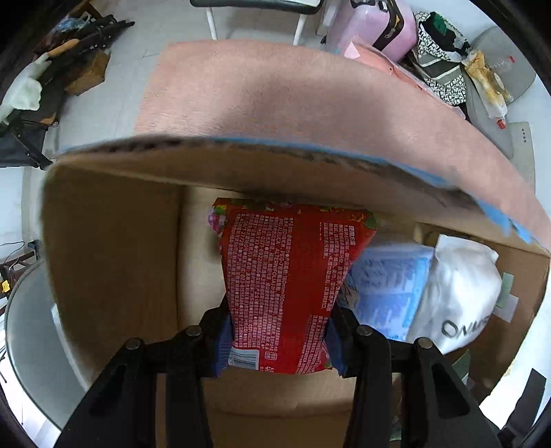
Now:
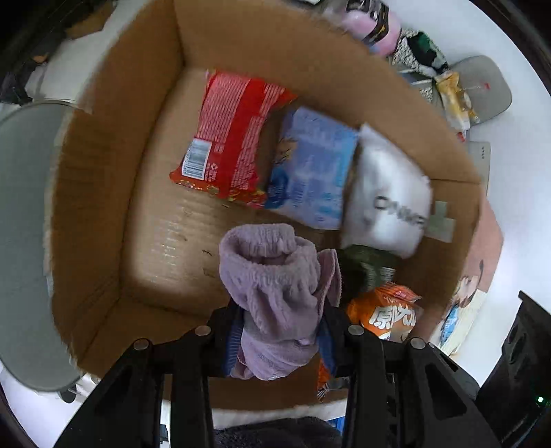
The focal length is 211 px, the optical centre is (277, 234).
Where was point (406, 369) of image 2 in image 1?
on the gripper
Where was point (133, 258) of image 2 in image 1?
hidden
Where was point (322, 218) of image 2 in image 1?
hidden
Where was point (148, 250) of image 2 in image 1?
hidden
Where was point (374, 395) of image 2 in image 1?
on the gripper
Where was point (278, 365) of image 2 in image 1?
out of view
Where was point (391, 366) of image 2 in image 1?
on the gripper
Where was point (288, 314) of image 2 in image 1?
out of view
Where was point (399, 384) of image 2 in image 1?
on the gripper
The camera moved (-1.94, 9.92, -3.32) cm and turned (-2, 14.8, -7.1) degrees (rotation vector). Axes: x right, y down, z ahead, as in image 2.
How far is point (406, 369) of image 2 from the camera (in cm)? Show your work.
Match in image 1: it moves with the camera, so can't triangulate
Depth by eye ≈ 5.5 cm
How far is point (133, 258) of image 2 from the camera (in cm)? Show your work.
Match in image 1: hidden, so can't triangulate
Depth by eye ≈ 16.9 cm
